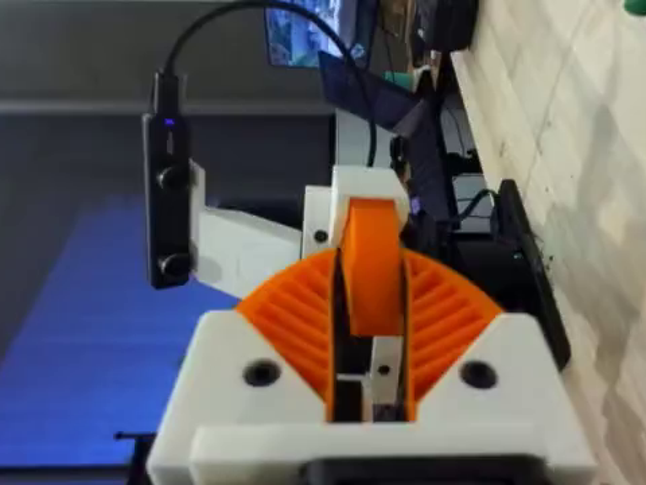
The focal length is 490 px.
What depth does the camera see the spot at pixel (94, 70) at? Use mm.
3026 mm.
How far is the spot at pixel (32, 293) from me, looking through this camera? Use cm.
249.2 cm.
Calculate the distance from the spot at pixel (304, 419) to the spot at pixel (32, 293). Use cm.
277.6 cm.
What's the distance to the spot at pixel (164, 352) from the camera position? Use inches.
90.2 in.
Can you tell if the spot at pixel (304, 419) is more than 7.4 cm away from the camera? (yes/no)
Yes.
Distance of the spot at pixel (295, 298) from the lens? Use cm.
14.5 cm.
